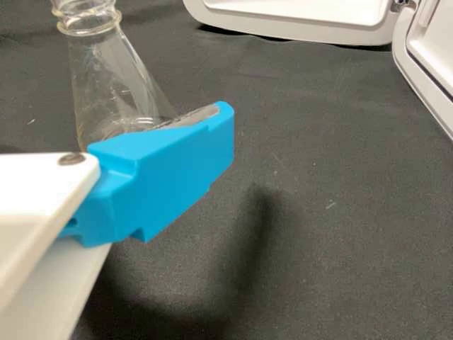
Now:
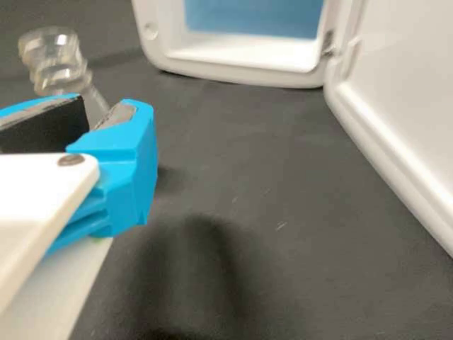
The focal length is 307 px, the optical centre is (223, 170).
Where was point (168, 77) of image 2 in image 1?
[206, 32]
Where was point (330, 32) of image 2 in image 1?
out of view
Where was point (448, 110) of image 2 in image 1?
out of view
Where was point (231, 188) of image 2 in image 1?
[274, 158]
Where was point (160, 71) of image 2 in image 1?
[199, 26]
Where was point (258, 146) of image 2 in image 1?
[308, 112]
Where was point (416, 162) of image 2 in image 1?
out of view
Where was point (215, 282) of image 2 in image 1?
[251, 262]
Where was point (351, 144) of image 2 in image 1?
[422, 114]
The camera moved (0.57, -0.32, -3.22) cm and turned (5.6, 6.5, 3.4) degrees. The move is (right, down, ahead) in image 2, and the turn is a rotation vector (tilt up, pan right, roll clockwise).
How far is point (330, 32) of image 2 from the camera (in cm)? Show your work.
Same point in image 1: out of view, so can't triangulate
Depth ≈ 36.6 cm
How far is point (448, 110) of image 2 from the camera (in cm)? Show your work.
Same point in image 1: out of view, so can't triangulate
Depth ≈ 22.4 cm
